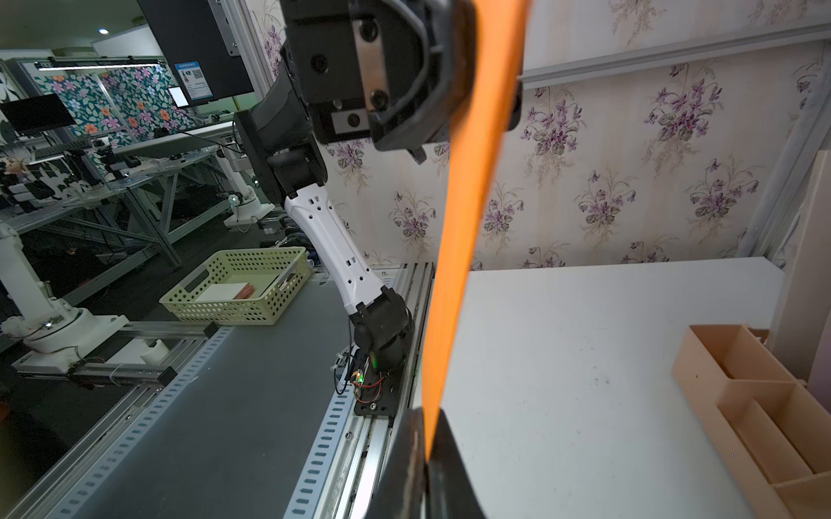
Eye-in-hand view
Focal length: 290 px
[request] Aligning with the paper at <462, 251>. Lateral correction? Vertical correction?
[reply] Move 0.9 centimetres right and 6.1 centimetres up.
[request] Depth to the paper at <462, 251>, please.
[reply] 6.2 centimetres.
